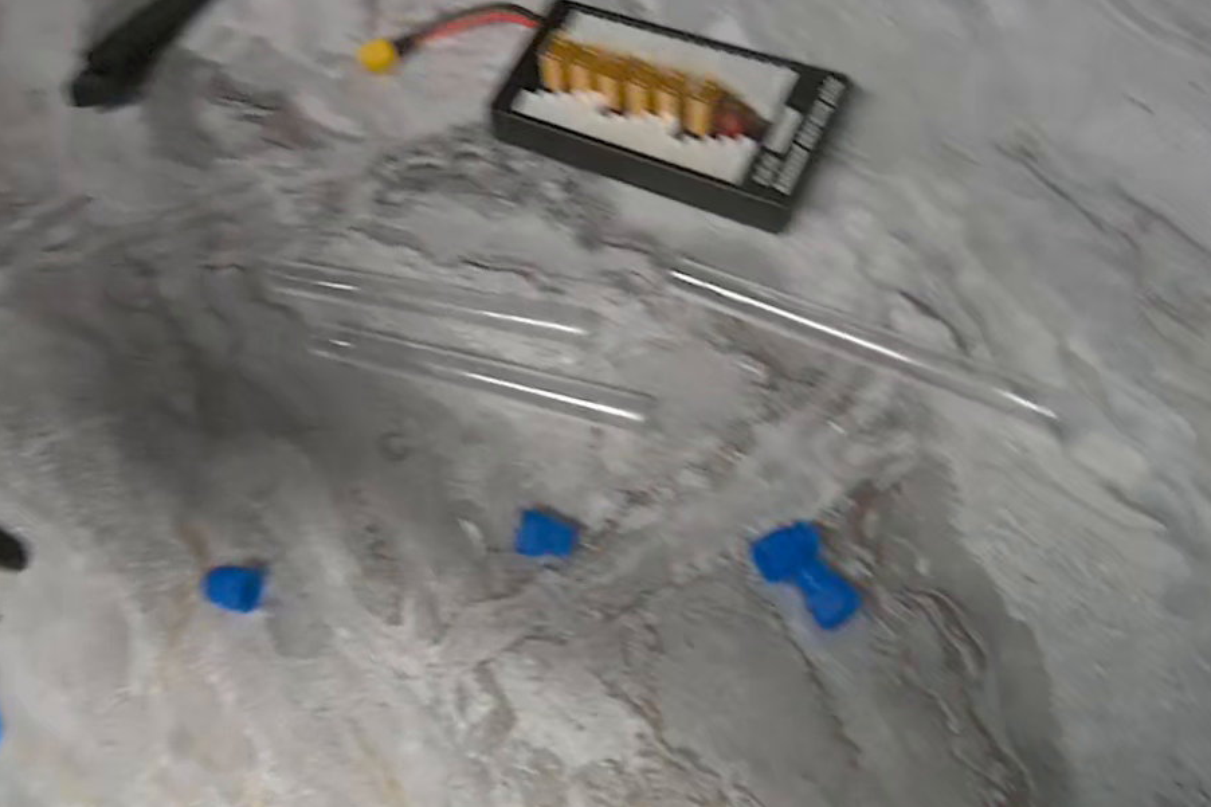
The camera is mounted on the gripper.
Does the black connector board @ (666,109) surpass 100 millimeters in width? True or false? false
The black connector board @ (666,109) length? around 144 millimeters
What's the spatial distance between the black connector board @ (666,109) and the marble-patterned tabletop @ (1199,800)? approx 299 millimeters
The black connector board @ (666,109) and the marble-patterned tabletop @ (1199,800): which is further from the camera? Looks like the black connector board.
